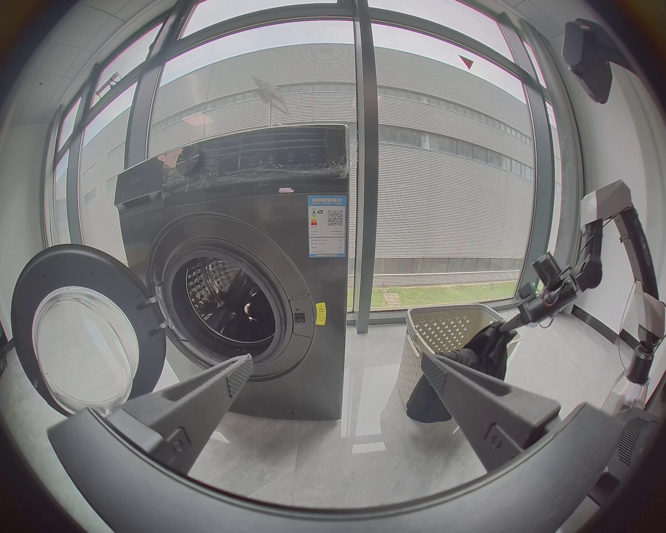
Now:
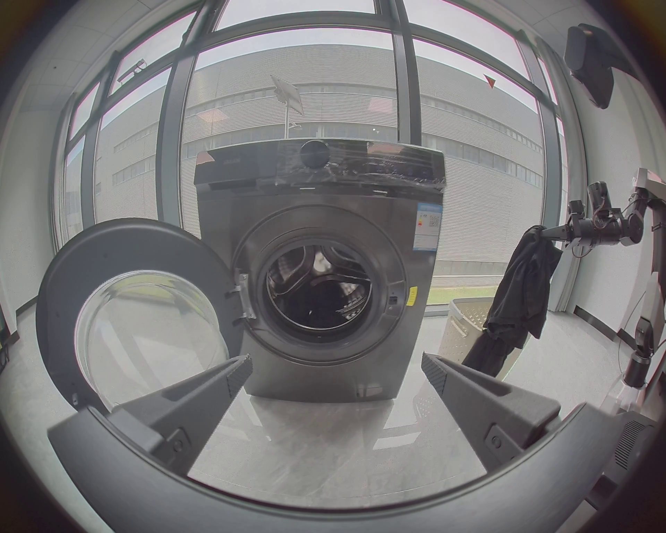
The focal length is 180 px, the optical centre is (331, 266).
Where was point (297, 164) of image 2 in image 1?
[175, 174]
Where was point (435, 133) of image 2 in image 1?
[399, 120]
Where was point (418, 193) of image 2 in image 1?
[306, 182]
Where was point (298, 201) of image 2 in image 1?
[182, 212]
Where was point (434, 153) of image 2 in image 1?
[329, 129]
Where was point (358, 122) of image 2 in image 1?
[312, 116]
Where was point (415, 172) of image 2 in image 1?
[298, 157]
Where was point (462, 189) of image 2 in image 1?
[435, 180]
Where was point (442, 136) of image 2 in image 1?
[408, 123]
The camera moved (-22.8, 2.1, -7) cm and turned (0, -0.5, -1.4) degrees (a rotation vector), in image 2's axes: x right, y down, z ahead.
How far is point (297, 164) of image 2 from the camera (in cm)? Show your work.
Match in image 1: (175, 174)
Lens distortion: too large to triangulate
Estimated depth ≈ 33.7 cm
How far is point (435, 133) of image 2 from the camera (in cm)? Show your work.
Match in image 1: (399, 120)
Lens distortion: too large to triangulate
Estimated depth ≈ 82.6 cm
